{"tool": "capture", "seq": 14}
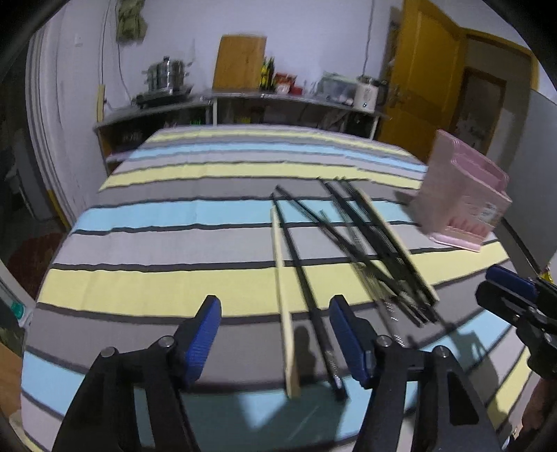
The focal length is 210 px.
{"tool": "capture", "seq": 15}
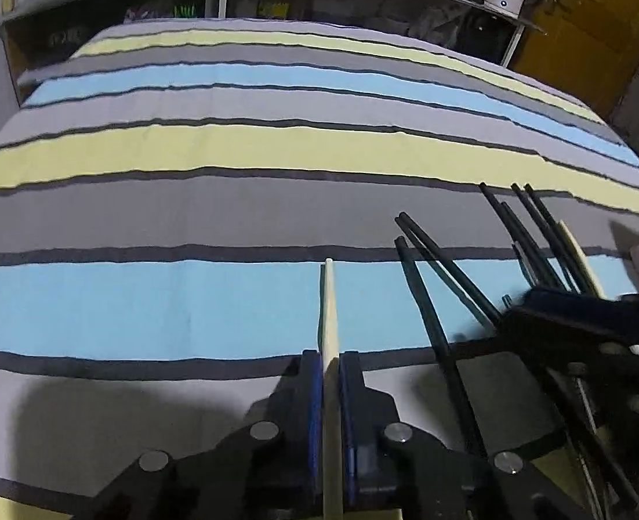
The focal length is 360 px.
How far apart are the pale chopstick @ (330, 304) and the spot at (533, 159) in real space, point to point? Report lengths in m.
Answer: 0.231
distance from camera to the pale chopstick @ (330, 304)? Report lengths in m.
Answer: 0.144
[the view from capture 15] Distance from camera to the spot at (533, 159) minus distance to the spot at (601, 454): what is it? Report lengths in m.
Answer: 0.149
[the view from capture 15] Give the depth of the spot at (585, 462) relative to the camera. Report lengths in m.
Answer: 0.110
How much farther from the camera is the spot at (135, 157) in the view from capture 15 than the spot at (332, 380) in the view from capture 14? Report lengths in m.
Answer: 0.056
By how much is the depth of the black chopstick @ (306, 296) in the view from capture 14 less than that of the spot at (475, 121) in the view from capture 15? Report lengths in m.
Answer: 0.099
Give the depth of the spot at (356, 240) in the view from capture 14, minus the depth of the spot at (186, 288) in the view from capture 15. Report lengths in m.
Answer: 0.086
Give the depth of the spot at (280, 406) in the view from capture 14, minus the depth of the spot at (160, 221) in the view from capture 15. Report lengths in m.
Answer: -0.046
